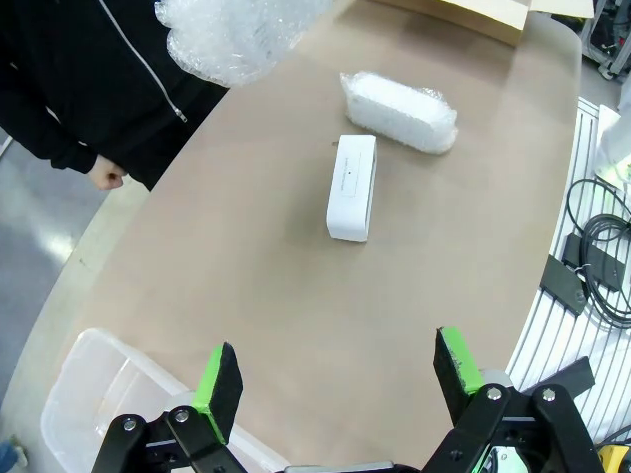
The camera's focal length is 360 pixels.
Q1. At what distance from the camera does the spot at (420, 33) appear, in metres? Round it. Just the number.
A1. 0.62

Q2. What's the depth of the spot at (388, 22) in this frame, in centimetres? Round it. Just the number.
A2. 64

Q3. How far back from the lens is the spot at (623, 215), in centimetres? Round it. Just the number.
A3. 58

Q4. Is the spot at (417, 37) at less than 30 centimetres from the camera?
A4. no

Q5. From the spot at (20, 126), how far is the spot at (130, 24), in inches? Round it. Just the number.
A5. 11

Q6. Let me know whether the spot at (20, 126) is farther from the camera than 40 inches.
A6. no

